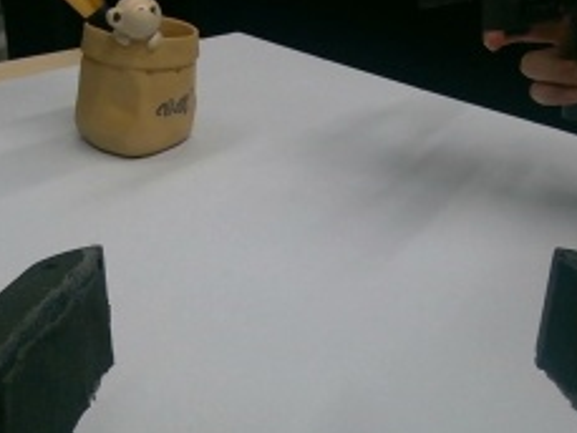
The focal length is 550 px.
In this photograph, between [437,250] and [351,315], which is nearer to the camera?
[351,315]

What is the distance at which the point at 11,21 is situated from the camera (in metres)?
1.795

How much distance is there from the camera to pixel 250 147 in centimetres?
41.8

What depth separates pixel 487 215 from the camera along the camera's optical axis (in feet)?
1.260

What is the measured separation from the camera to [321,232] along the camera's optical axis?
328 millimetres

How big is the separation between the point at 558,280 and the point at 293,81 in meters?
0.499

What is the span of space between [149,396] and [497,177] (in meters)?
0.340

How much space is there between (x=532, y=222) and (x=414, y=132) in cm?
15.0

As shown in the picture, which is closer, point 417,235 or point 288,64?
point 417,235

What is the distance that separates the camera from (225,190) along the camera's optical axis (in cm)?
35.6

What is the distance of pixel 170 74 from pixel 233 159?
2.89 inches

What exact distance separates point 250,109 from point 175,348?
0.297 meters

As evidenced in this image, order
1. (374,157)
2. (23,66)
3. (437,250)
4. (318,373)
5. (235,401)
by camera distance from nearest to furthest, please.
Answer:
(235,401)
(318,373)
(437,250)
(374,157)
(23,66)

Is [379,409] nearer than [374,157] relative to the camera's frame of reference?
Yes

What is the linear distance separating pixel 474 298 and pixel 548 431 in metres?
0.086

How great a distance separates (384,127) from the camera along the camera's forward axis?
1.631 ft

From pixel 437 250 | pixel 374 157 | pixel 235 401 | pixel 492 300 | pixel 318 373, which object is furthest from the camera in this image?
pixel 374 157

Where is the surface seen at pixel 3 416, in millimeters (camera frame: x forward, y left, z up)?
(61, 33, -23)

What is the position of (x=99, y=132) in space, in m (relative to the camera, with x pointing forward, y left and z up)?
(0.361, 0.125, 0.055)

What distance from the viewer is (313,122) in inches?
18.96

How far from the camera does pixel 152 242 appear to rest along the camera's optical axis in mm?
292

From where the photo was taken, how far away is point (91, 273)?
86 millimetres

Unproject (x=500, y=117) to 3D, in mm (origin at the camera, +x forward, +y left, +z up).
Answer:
(578, -220, 103)
